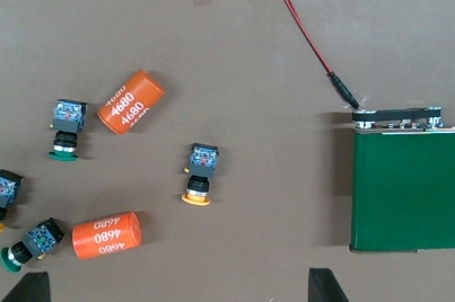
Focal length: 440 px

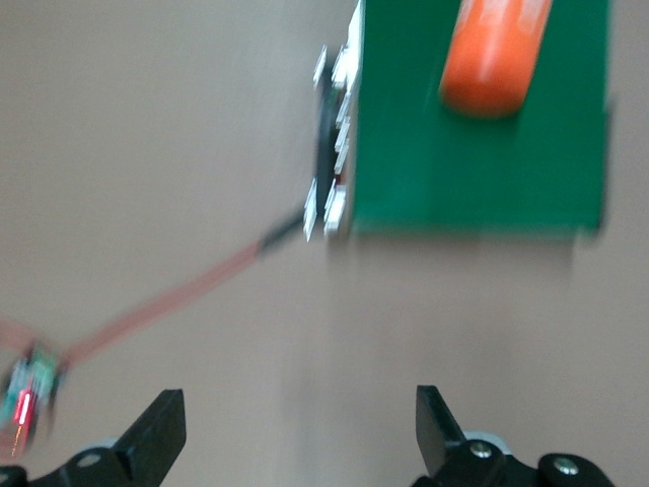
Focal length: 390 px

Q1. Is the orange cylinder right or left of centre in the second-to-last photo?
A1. Left.

